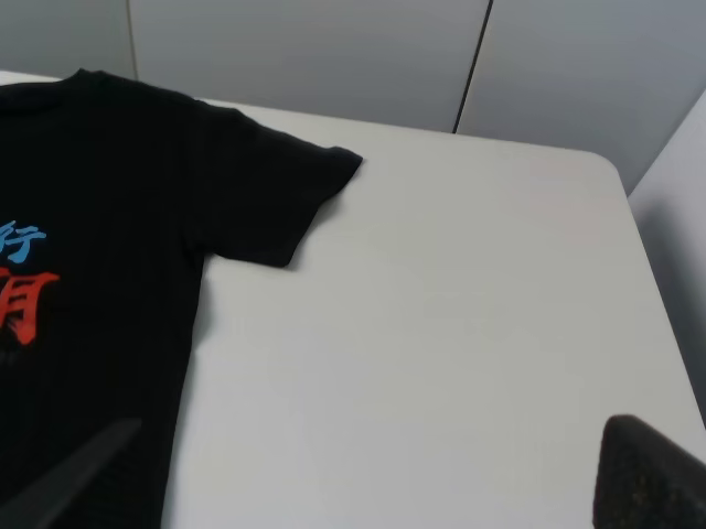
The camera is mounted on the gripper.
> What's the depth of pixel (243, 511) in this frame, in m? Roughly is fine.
I'd say 0.41 m.
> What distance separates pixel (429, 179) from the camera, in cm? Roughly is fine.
Approximately 65 cm.
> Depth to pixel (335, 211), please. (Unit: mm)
It's 597 mm away.
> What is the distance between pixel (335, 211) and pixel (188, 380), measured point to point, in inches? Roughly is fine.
Just about 8 in.
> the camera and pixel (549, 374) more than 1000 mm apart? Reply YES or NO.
NO.
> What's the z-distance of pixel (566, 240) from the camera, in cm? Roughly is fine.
Roughly 62 cm from the viewpoint.
